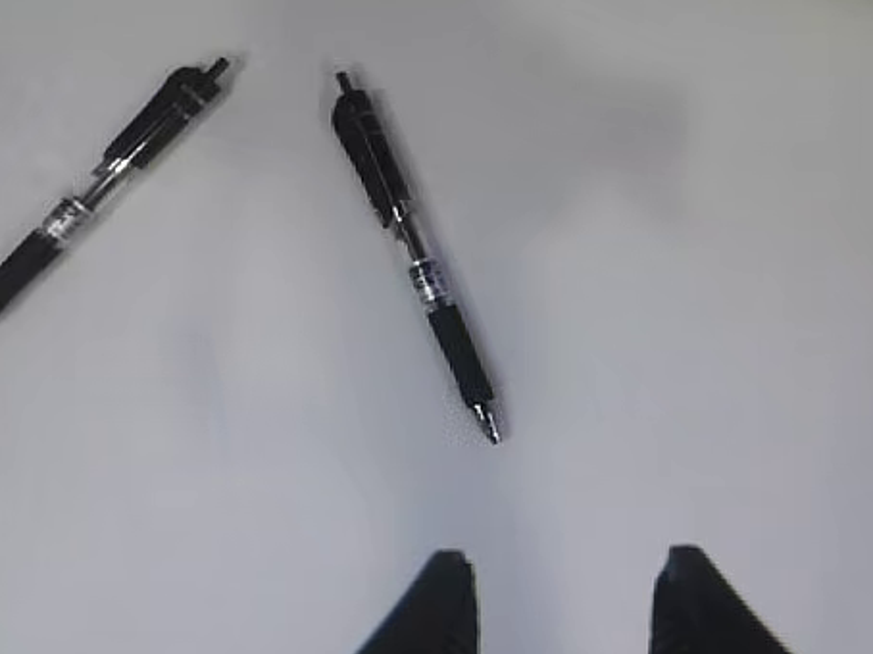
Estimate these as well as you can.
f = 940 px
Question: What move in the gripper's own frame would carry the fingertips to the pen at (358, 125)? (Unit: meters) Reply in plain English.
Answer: Should be 0.068 metres to the left, 0.015 metres up and 0.253 metres forward.

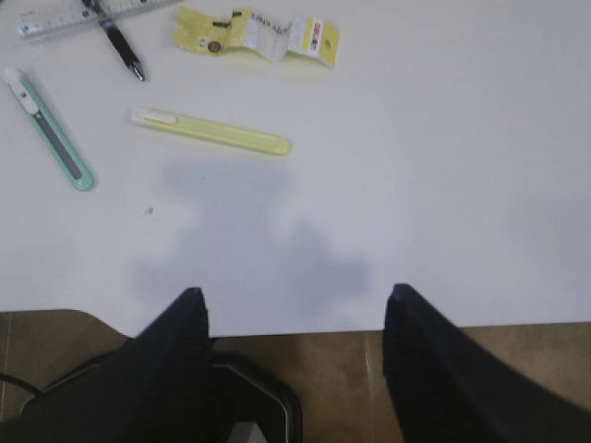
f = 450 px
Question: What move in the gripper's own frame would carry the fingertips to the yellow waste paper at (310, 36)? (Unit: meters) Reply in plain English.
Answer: Should be 0.020 metres to the right, 0.044 metres up and 0.295 metres forward.

